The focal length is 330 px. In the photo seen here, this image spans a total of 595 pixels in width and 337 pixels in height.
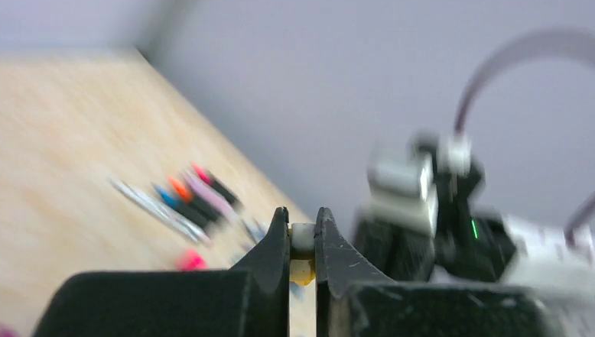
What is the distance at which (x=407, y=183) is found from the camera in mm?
236

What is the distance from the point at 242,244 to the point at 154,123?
0.880 feet

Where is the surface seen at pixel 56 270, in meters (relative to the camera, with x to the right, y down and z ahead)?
(-0.245, 0.104, 0.338)

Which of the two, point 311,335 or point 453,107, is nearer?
point 311,335

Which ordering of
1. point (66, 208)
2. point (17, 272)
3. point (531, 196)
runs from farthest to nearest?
point (531, 196) > point (66, 208) > point (17, 272)

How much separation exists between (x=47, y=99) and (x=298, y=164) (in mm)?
467

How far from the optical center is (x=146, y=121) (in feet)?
1.918

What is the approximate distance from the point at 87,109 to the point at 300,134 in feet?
1.305

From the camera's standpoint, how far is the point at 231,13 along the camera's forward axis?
0.696 meters

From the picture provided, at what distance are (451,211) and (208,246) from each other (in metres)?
0.338

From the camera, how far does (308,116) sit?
0.718m

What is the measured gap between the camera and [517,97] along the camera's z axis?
58.9 centimetres

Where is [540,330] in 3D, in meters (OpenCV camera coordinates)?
(0.023, 0.015, 0.030)

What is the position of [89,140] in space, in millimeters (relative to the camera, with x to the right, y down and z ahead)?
(-296, -40, 475)

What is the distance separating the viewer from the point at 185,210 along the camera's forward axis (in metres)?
0.487

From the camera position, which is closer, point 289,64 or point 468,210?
point 468,210

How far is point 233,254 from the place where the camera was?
1.672 feet

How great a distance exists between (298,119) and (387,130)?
0.191 m

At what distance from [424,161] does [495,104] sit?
469 mm

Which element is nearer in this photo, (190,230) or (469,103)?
(190,230)

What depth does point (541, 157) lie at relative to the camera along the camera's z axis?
608 millimetres

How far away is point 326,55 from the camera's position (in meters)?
0.667

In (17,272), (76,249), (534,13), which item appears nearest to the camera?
(17,272)
